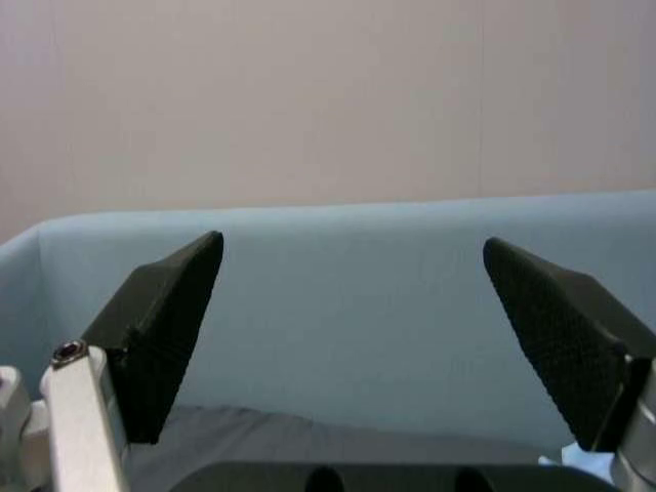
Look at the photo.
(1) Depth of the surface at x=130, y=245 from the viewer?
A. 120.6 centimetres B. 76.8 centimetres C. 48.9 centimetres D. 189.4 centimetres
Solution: C
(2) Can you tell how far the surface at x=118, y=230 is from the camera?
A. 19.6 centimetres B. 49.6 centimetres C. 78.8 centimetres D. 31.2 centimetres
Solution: B
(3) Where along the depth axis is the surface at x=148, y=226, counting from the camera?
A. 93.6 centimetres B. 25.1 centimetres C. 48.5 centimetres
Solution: C
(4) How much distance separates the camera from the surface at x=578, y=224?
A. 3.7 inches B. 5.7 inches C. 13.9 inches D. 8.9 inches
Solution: C
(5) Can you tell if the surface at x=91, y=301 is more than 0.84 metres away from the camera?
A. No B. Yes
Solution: A
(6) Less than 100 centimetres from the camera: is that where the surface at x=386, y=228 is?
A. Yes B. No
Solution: A
